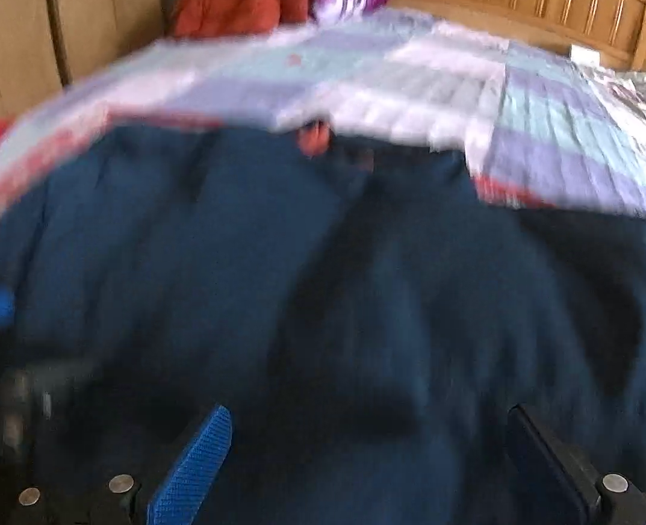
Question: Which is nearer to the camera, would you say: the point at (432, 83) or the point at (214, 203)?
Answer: the point at (214, 203)

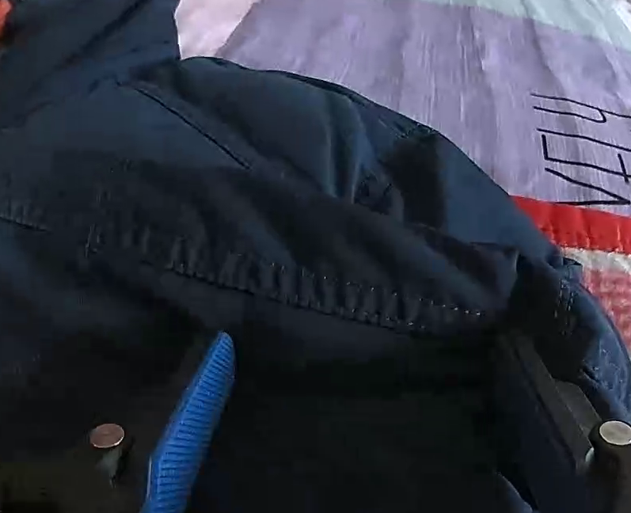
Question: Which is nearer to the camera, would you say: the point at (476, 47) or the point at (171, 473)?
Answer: the point at (171, 473)

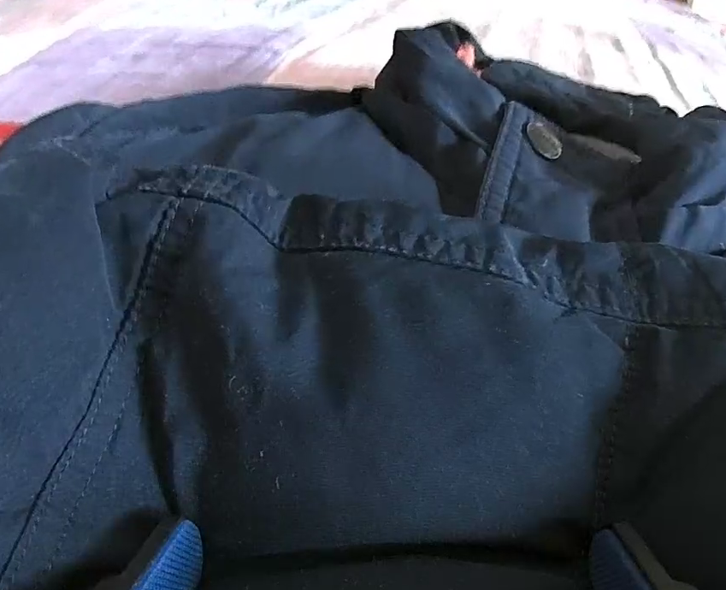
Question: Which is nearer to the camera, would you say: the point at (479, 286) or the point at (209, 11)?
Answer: the point at (479, 286)

